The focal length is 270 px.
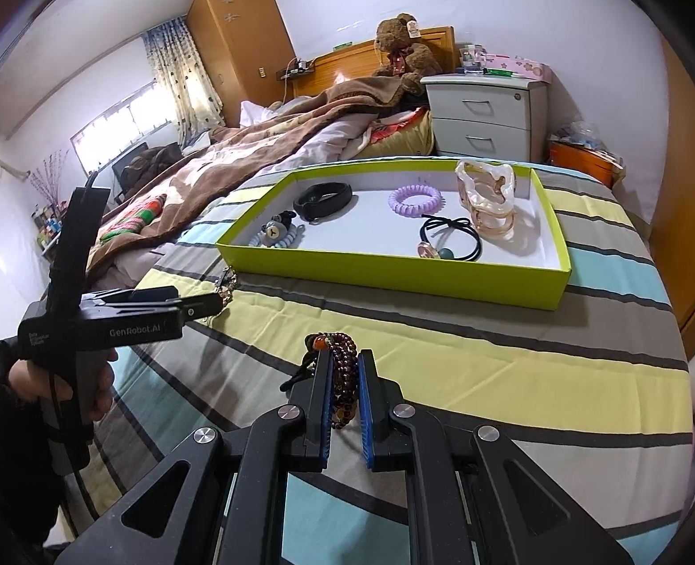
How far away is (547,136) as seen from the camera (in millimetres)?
803

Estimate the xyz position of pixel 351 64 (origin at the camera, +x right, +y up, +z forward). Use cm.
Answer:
(3.6, 140.3, 134.4)

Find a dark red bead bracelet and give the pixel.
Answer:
[343, 369]

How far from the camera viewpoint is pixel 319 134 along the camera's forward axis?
2.424 ft

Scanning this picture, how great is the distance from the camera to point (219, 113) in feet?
6.940

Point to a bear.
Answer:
(276, 234)

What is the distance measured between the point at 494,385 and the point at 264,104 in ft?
7.700

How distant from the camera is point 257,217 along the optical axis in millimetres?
278

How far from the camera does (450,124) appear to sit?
32.71 inches

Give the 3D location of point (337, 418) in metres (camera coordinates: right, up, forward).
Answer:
(-0.004, -0.060, 0.111)

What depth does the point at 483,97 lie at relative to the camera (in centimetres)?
66.2

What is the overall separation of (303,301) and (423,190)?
6.52 inches

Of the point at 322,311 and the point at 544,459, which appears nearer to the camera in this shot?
the point at 544,459

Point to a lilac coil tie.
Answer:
(414, 199)

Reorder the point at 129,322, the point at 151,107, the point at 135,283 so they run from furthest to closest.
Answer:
1. the point at 151,107
2. the point at 135,283
3. the point at 129,322

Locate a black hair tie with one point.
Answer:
(451, 239)

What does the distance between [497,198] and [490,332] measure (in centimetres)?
10.8

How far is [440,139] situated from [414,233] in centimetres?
91.1

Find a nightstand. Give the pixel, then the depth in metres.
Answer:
(482, 116), 0.717 metres

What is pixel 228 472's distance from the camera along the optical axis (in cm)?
6.0

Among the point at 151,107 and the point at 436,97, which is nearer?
the point at 436,97

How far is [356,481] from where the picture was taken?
0.102 metres

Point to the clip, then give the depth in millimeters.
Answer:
[227, 278], 242 millimeters
